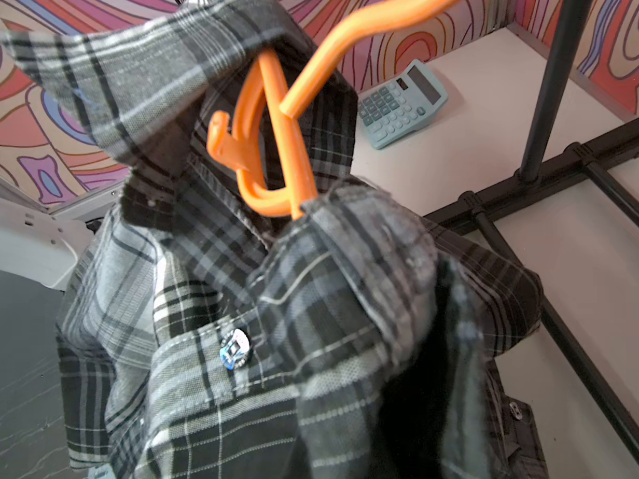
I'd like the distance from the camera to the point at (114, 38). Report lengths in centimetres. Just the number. 11
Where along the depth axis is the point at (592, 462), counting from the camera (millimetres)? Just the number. 324
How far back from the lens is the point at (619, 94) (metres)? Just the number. 0.51
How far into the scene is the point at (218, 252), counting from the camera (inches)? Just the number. 6
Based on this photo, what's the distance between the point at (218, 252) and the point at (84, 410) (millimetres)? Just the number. 166
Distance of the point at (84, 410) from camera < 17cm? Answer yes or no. no
